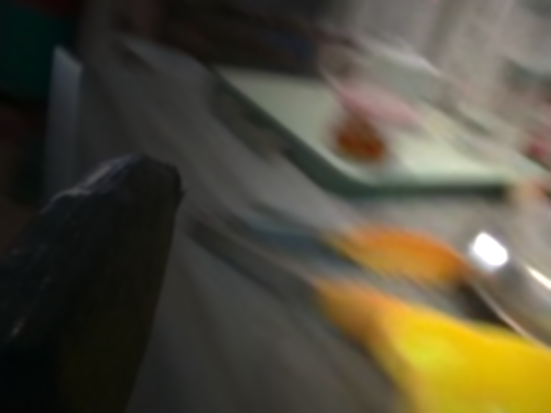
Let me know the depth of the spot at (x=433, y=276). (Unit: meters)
Measured from the camera, the spot at (x=433, y=276) is 0.360 m away.
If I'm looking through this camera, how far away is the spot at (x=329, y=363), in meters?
The spot at (x=329, y=363) sits 0.286 m from the camera.
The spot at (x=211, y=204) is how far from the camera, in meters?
Looking through the camera, the spot at (x=211, y=204) is about 0.419 m away.
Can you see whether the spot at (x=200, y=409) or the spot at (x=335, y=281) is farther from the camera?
In terms of distance to the camera, between the spot at (x=200, y=409) and the spot at (x=335, y=281) the larger belongs to the spot at (x=335, y=281).
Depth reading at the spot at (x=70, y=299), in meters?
The camera's distance to the spot at (x=70, y=299) comes out to 0.064 m.
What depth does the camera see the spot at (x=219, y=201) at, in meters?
From the viewpoint of this photo, the spot at (x=219, y=201) is 0.428 m away.
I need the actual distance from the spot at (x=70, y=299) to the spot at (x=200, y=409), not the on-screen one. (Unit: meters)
The distance separating the spot at (x=70, y=299) and the spot at (x=200, y=409) is roughly 0.197 m.
